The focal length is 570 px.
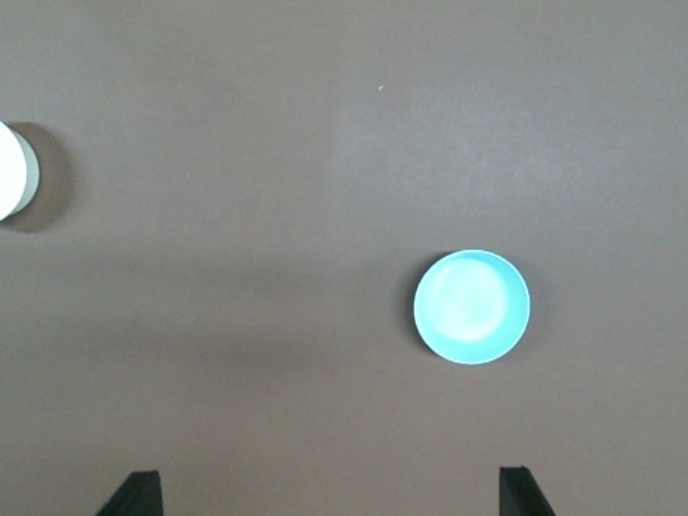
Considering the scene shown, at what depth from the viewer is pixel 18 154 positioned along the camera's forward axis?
607 millimetres

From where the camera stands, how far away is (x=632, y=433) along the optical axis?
2.050ft

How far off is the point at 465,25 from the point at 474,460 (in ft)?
1.561

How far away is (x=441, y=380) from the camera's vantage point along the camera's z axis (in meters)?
0.633

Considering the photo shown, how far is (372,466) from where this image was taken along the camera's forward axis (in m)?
0.647

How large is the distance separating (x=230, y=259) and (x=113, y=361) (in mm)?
179

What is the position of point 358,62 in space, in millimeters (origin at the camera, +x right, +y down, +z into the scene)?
(16, -206, 608)

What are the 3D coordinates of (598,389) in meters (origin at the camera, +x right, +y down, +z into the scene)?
(0.285, 0.147, 0.623)

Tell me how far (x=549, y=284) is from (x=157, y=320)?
43.6cm

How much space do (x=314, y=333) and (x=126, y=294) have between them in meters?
0.214

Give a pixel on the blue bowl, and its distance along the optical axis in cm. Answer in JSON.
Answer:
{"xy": [471, 305], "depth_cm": 61.8}

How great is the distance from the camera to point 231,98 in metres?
0.620

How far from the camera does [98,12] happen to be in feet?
2.036

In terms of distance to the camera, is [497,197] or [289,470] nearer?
[497,197]

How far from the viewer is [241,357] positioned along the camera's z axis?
645 millimetres

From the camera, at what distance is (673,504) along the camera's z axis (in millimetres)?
629
